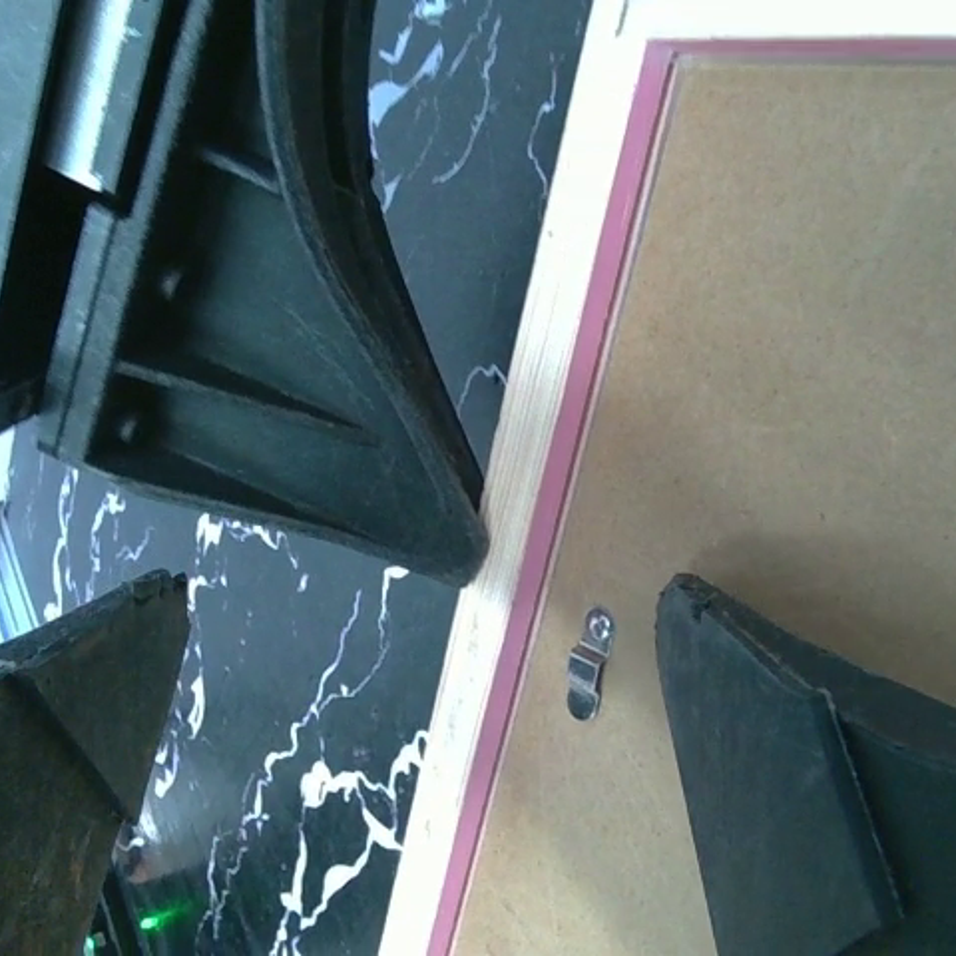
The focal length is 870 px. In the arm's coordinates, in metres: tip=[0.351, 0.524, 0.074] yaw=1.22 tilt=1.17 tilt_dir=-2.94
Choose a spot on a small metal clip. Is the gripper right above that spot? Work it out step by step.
Small metal clip: at (590, 656)
Going straight down, the gripper lands at: (565, 577)
Gap right in the picture ≈ 0.005 m
Gap up in the picture ≈ -0.015 m
Picture right, in the arm's axes = (cos(yaw), sin(yaw)) = (cos(1.22), sin(1.22)) = (0.344, 0.939)
Picture up, in the arm's axes = (-sin(yaw), cos(yaw)) = (-0.939, 0.344)
Move = gap right × picture right + gap up × picture up = 0.005 × (0.344, 0.939) + (-0.015) × (-0.939, 0.344) = (0.016, 0.000) m
Target = tip + move = (0.351, 0.524) + (0.016, 0.000) = (0.367, 0.524) m
Distance to move = √(0.016² + 0.000²) = 0.016 m
Lined up (within 0.02 m)? 0.016 < 0.02, so yes
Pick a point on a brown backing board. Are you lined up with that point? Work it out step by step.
Brown backing board: at (947, 423)
Going straight down, the gripper lands at: (565, 577)
Gap right in the picture ≈ 0.072 m
Gap up in the picture ≈ 0.025 m
Picture right, in the arm's axes = (cos(yaw), sin(yaw)) = (cos(1.22), sin(1.22)) = (0.344, 0.939)
Picture up, in the arm's axes = (-sin(yaw), cos(yaw)) = (-0.939, 0.344)
Move = gap right × picture right + gap up × picture up = 0.072 × (0.344, 0.939) + 0.025 × (-0.939, 0.344) = (0.001, 0.076) m
Target = tip + move = (0.351, 0.524) + (0.001, 0.076) = (0.352, 0.600) m
Distance to move = √(0.001² + 0.076²) = 0.076 m
Lined up (within 0.02 m)? 0.076 ≥ 0.02, so no
